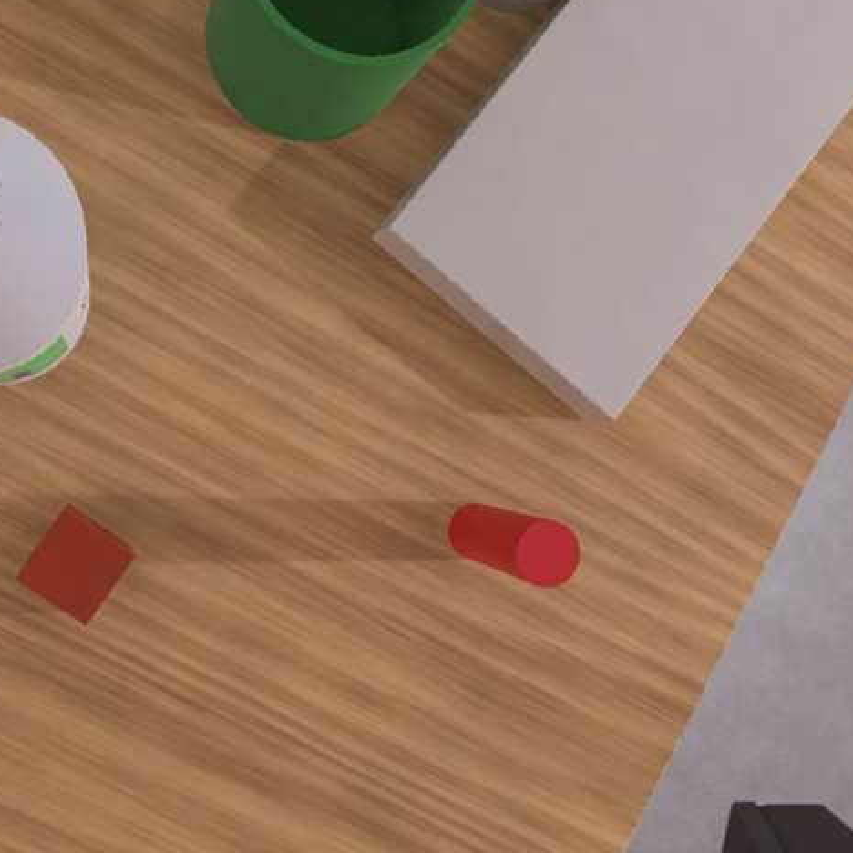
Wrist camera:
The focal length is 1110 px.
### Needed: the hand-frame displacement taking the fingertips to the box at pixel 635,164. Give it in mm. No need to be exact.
148 to the right / 0 up / 356 forward

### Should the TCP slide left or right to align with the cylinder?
right

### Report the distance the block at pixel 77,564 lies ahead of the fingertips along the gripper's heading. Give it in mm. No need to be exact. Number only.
265

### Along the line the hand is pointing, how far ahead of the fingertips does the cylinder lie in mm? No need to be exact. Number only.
249

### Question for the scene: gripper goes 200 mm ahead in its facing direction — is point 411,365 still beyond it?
Yep.

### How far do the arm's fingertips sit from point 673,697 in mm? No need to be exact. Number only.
407

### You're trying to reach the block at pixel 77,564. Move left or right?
left

